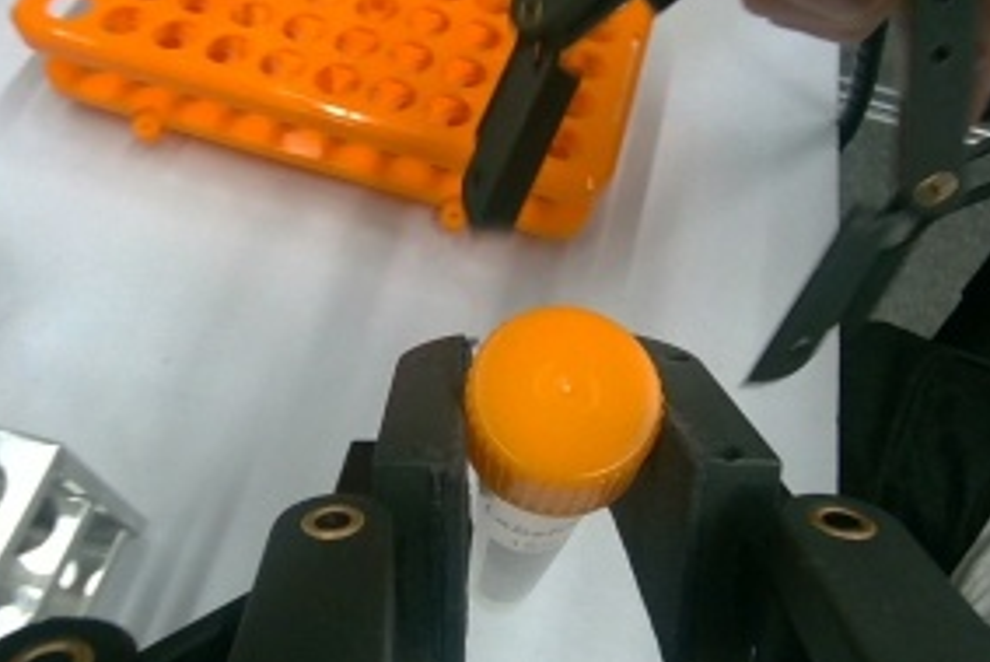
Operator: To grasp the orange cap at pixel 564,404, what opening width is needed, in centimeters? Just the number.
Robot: 2.3
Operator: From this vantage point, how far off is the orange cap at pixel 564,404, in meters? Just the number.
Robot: 0.089
